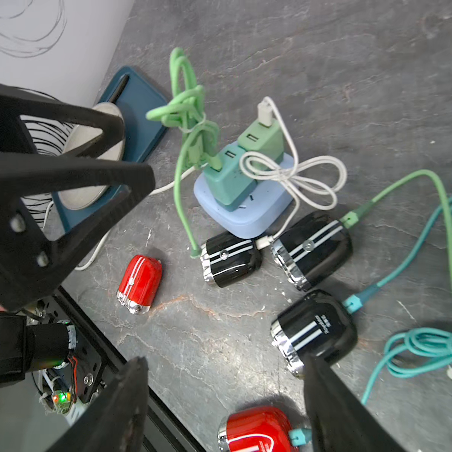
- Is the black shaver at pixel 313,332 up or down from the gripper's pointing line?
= down
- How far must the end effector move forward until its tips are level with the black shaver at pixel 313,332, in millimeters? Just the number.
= 94
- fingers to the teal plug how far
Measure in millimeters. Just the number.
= 182
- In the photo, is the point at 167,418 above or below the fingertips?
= Below.
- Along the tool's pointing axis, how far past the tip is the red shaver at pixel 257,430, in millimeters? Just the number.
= 63
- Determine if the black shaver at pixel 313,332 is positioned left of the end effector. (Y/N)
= N.
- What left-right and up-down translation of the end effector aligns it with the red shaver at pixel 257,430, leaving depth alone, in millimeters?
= right 27, down 166
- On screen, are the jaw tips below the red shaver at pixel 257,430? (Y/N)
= N.
